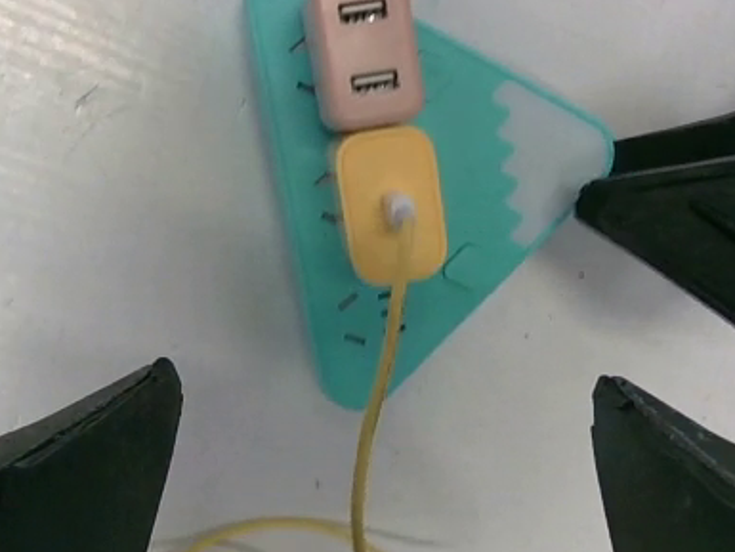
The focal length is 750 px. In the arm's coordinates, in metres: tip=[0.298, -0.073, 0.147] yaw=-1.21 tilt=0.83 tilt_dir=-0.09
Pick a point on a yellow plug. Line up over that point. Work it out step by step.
Yellow plug: at (382, 165)
Where the gripper would land: (240, 294)
Gap right in the picture ≈ 0.023 m
Gap up in the picture ≈ 0.045 m
Picture right, in the arm's axes = (cos(yaw), sin(yaw)) = (cos(-1.21), sin(-1.21)) = (0.353, -0.936)
Picture up, in the arm's axes = (-sin(yaw), cos(yaw)) = (0.936, 0.353)
Move = gap right × picture right + gap up × picture up = 0.023 × (0.353, -0.936) + 0.045 × (0.936, 0.353) = (0.050, -0.006) m
Target = tip + move = (0.298, -0.073) + (0.050, -0.006) = (0.348, -0.079) m
Distance to move = √(0.050² + (-0.006)²) = 0.050 m
Lined up to begin with (within 0.02 m)? 0.050 ≥ 0.02, so no
